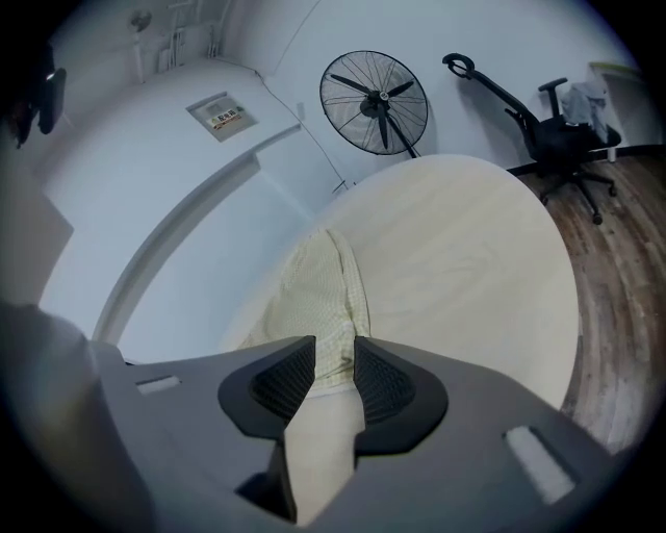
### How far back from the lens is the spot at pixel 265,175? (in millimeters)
Around 1231 millimeters.

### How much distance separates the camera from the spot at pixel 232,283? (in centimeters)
Around 105.1 centimeters.

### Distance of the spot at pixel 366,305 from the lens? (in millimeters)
Around 172 millimeters.

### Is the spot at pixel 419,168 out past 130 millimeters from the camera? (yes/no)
Yes.

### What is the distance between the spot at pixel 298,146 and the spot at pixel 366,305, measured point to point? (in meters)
Around 1.678 meters.

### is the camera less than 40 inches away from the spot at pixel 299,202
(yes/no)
No.

